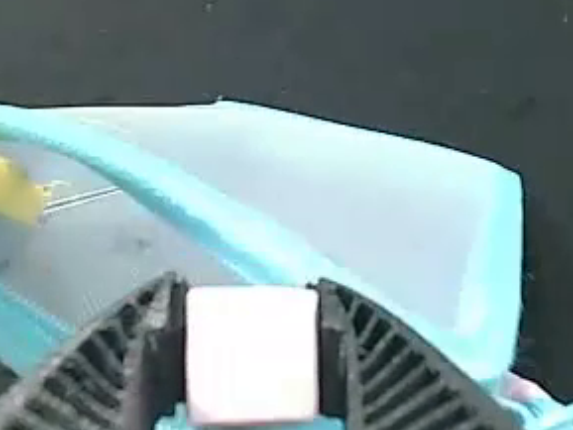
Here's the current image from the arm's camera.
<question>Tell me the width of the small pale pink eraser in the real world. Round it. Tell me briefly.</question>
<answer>A grasp on the small pale pink eraser requires a jaw opening of about 2cm.</answer>
